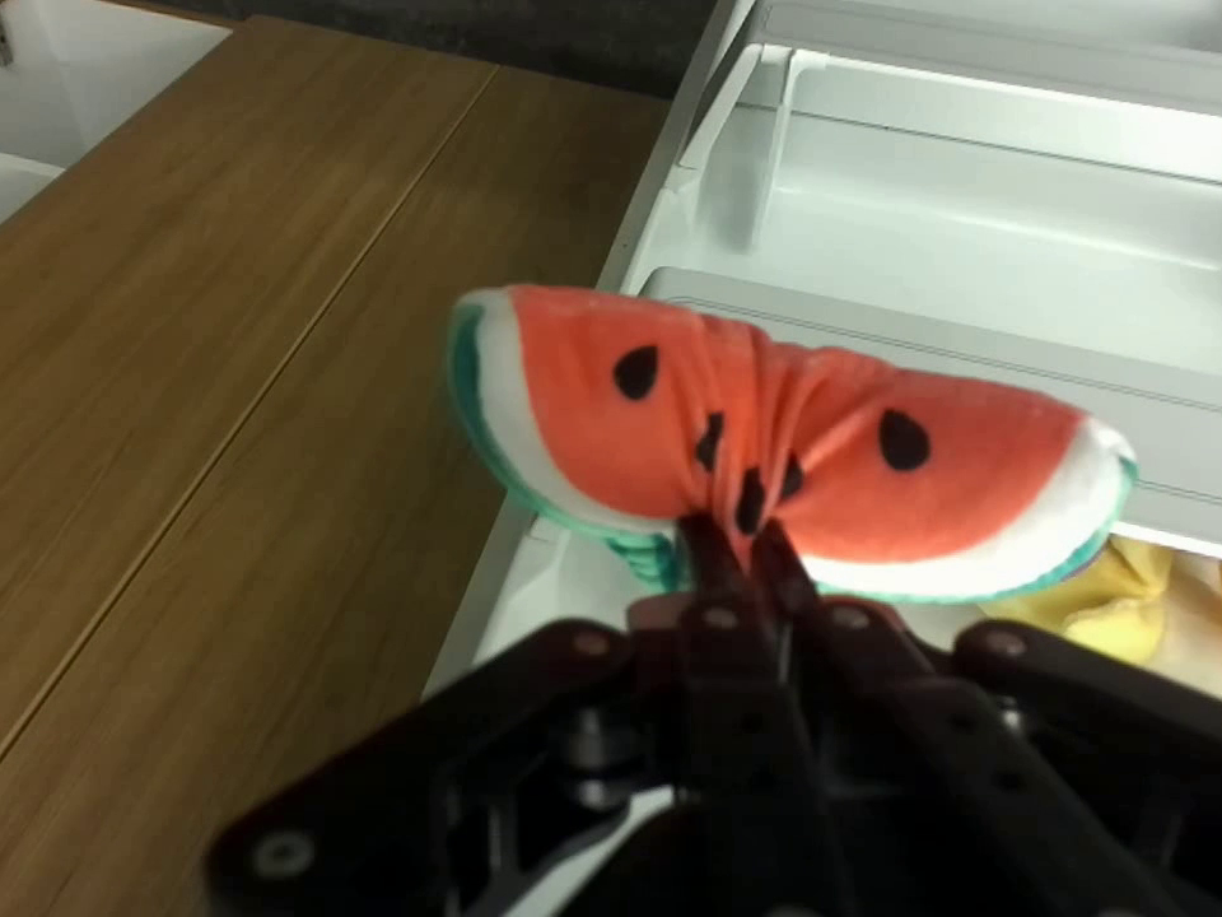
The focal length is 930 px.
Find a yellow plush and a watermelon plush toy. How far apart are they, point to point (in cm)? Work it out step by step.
Yellow plush: pixel (1100, 606), depth ≈ 39.0 cm
Watermelon plush toy: pixel (941, 482), depth ≈ 15.7 cm
Offset across the image ≈ 17.4 cm
Depth offset = 39.0 - 15.7 = 23.3 cm
Total distance = √(offset across the image² + depth offset²) = √(17.4² + 23.3²) = 29.1 cm
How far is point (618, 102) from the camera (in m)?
1.119
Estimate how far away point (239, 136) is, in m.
1.039
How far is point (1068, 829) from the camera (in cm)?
8.0
